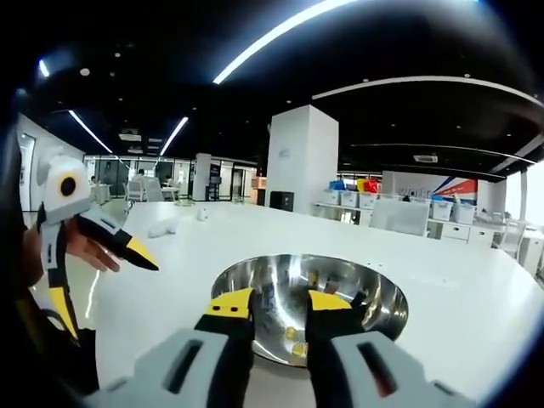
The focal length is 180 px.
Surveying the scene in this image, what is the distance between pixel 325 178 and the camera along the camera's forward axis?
315.7cm

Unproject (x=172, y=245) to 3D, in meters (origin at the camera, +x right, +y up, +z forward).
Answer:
(-0.327, -0.120, 0.465)

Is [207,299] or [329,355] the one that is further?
[207,299]

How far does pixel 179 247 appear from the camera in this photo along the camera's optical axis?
1.498ft

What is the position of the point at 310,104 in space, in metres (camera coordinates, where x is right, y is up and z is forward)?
(0.566, 1.856, 2.901)

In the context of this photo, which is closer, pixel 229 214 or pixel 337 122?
pixel 229 214

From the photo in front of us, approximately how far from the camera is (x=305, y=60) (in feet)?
6.192

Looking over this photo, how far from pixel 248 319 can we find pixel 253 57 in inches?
110.53

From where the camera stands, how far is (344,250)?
1.854 ft

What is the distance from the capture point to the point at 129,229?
51.6 centimetres

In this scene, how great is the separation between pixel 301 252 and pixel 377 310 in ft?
1.284

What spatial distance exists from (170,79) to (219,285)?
346.7 cm

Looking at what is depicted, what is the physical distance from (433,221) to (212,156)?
616.8cm

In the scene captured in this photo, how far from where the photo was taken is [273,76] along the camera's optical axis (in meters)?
2.338

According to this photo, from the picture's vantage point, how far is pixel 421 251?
0.529 metres

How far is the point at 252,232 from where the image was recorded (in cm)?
73.6

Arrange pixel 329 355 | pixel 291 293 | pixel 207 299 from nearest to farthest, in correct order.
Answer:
pixel 329 355, pixel 291 293, pixel 207 299
